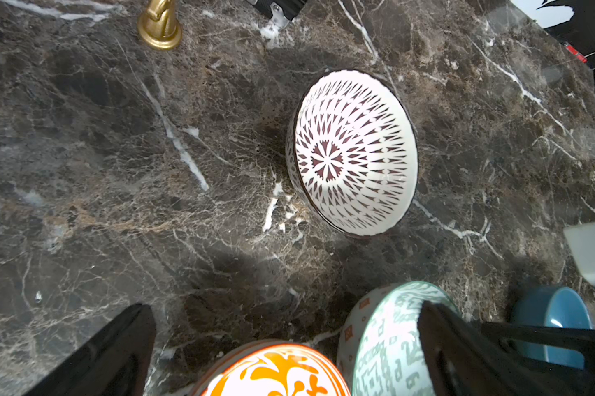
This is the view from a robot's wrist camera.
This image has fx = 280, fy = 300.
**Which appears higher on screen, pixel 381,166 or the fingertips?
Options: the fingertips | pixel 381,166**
pixel 381,166

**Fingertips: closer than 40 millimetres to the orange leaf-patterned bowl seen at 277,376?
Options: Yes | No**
No

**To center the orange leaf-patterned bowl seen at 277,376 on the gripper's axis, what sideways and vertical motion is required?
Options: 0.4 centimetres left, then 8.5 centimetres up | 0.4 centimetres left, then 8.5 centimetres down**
0.4 centimetres left, then 8.5 centimetres down

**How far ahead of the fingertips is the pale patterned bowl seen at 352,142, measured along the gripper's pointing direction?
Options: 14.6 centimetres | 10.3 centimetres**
14.6 centimetres

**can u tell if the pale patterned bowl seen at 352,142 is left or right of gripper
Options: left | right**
right

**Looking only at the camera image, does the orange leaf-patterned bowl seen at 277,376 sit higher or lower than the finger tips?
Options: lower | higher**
lower

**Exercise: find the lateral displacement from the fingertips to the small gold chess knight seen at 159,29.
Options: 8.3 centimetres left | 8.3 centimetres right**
8.3 centimetres left

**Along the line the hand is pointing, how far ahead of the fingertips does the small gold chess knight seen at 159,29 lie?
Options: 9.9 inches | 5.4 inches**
5.4 inches

